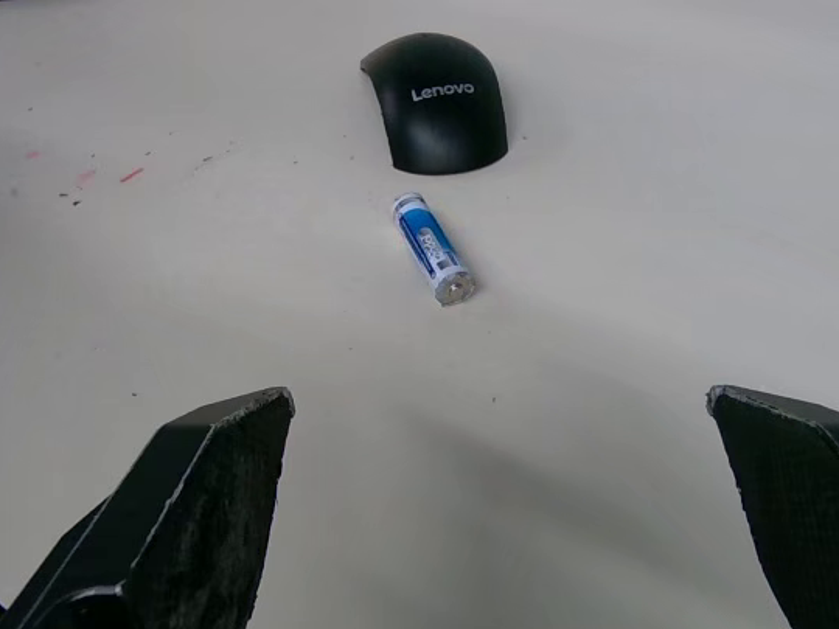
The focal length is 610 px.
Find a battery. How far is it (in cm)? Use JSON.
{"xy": [432, 249], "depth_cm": 20.6}
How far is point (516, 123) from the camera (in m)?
0.28
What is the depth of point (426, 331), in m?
0.20
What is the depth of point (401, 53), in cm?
26.8
